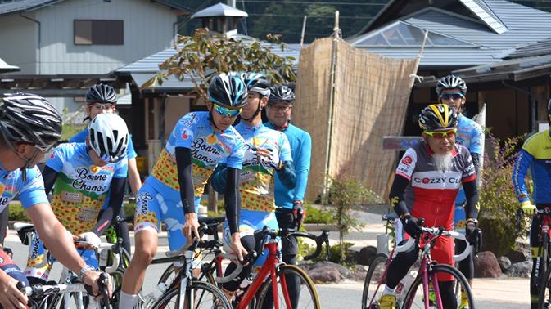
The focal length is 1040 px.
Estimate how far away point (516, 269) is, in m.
14.15
